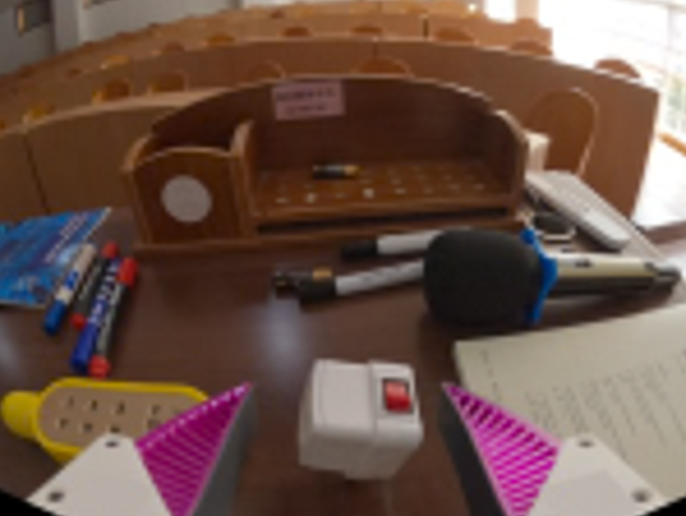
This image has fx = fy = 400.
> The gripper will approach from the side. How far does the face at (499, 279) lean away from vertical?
roughly 30°
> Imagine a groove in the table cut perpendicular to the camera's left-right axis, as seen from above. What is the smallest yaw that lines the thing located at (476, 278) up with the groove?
roughly 84°
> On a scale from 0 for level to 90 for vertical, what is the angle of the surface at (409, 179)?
roughly 4°
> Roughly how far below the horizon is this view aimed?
roughly 36°
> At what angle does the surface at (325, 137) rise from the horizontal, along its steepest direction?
roughly 87°
